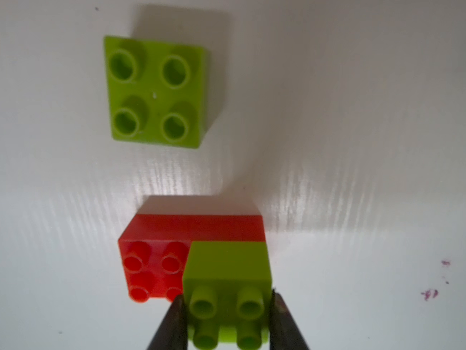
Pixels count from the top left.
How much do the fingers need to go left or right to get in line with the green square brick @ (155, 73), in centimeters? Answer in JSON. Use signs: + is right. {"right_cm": -2.5}
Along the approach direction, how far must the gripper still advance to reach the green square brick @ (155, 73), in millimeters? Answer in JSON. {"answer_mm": 22}
